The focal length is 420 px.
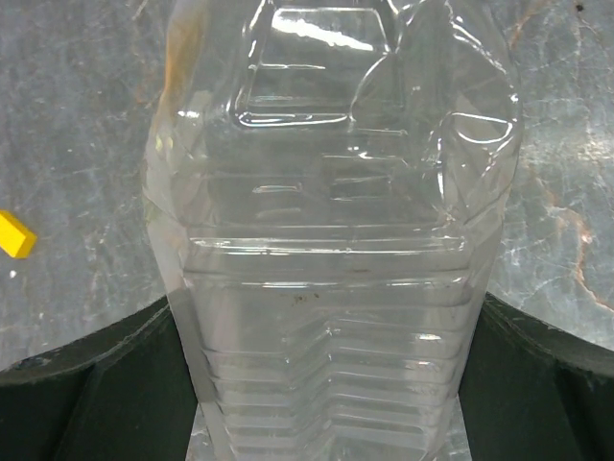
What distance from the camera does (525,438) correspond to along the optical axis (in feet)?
0.271

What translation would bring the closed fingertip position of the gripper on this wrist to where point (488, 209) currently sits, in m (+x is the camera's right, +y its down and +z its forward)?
(0.119, -0.033, 0.133)

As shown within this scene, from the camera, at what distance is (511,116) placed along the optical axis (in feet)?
0.918

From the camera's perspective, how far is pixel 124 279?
0.382 metres

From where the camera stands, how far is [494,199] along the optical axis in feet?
0.921

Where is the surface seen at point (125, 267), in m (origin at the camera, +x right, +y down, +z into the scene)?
(-0.162, 0.033, 0.383)

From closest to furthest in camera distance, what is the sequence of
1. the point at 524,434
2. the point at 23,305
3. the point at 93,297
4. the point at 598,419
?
1. the point at 598,419
2. the point at 524,434
3. the point at 93,297
4. the point at 23,305

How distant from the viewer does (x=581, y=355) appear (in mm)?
74

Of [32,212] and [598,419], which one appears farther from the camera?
[32,212]

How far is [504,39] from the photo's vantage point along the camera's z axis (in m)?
0.285

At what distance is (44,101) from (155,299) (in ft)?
0.769

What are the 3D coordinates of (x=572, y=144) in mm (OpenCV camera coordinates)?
(179, -58, 267)

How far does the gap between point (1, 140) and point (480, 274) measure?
18.82 inches

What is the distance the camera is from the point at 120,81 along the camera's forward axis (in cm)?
39.7

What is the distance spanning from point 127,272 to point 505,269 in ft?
1.034

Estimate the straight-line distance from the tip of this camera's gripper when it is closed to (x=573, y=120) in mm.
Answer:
229

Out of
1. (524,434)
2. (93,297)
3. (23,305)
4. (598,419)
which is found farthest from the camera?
(23,305)

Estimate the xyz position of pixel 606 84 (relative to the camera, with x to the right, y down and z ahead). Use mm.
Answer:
(201, -98, 262)

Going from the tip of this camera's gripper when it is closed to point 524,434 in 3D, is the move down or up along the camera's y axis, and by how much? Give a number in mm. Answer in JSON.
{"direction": "down", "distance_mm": 24}

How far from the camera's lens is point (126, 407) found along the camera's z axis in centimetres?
8.6

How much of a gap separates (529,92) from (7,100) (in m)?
0.492

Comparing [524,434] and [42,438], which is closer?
[42,438]

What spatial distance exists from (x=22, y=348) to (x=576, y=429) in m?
0.482

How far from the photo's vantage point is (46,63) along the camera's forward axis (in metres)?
0.429

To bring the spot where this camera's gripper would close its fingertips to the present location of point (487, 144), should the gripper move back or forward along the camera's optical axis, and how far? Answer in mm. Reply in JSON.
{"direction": "forward", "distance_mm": 133}

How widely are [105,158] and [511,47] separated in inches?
14.05

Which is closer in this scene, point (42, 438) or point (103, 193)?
point (42, 438)
